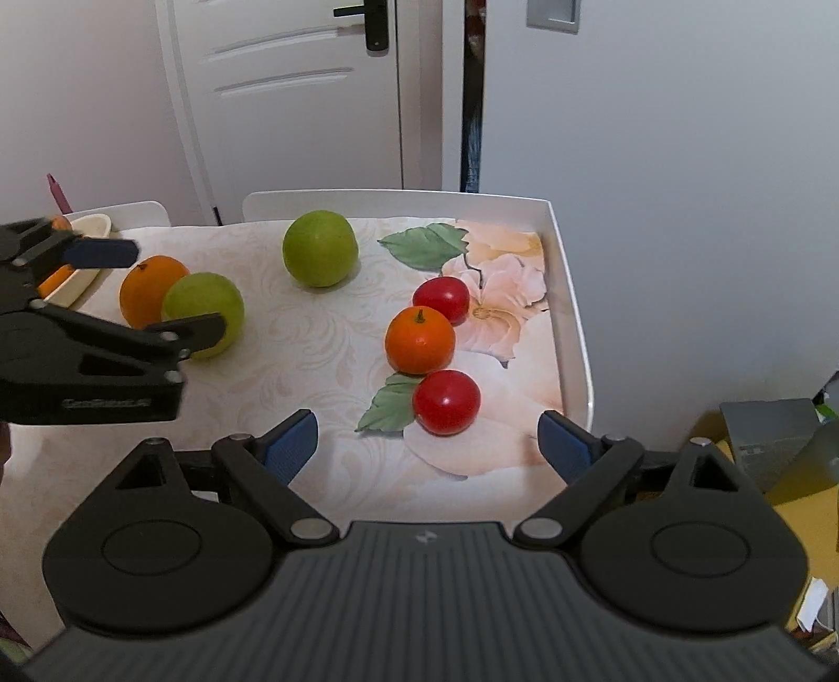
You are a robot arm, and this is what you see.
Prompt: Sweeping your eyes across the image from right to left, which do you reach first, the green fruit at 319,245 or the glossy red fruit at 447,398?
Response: The glossy red fruit

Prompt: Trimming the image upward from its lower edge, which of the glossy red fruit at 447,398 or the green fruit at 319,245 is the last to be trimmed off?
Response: The green fruit

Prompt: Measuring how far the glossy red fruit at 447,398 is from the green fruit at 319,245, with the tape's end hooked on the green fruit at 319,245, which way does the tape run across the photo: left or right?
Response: Right

